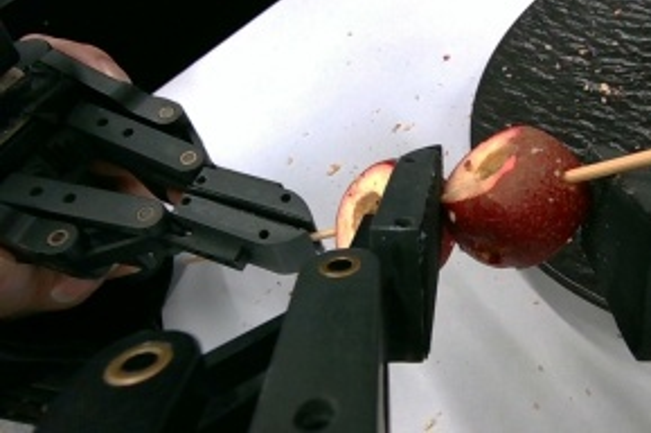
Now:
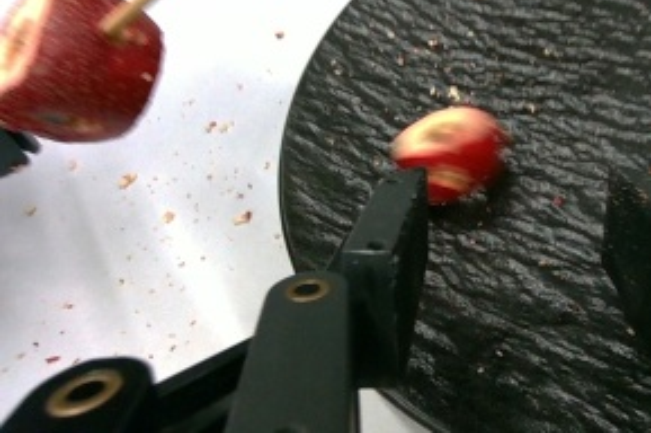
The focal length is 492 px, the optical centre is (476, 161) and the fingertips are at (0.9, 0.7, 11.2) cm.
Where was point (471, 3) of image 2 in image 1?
[613, 20]
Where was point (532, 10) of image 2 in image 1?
out of view
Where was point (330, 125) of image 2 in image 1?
[506, 114]
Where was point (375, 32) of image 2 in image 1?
[535, 46]
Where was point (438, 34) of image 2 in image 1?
[586, 45]
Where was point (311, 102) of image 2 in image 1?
[490, 98]
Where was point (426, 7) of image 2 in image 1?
[576, 25]
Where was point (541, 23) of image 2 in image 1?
out of view
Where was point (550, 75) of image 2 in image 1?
out of view
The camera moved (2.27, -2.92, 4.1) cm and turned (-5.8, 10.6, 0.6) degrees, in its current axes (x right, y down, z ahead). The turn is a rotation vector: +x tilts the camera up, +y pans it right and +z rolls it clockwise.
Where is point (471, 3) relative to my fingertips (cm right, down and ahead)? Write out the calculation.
In image 1: (613, 20)
Lens distortion: small
Without the rotation = (613, 20) rotated by (5.8, -10.6, -0.6) degrees = (520, -31)
Disparity in x = 520 - 471 = 49 px
Pixels from centre = 520 - 476 = 44 px
Depth = (focal length * move right - pixels from centre * move ahead) / disparity = (492 * 2.27 - 44 * 4.1) / 49 = (1116.84 - 180.4) / 49 = 936.44 / 49 = 19.1 cm
Right of the camera = (x - centre x) * depth / focal length = (471 - 476) * 19.1 / 492 = -0.2 cm
Down from the camera = (y - centre y) * depth / focal length = (3 - 161) * 19.1 / 492 = -6.1 cm
From the fingertips = (right, down, depth) - fingertips = (-0.2, -6.1, 19.1) - (0.9, 0.7, 11.2) = (-1.1, -6.8, 7.9) cm
Between the fingers? no
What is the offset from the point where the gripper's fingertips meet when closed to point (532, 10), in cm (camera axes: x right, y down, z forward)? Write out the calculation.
In image 1: out of view, so can't triangulate
Depth ~ 17.9 cm
Right of the camera = (x - centre x) * depth / focal length = (532 - 476) * 17.9 / 492 = 2.0 cm
Down from the camera = (y - centre y) * depth / focal length = (10 - 161) * 17.9 / 492 = -5.5 cm
From the fingertips = (right, down, depth) - fingertips = (2.0, -5.5, 17.9) - (0.9, 0.7, 11.2) = (1.1, -6.2, 6.7) cm
Between the fingers? no
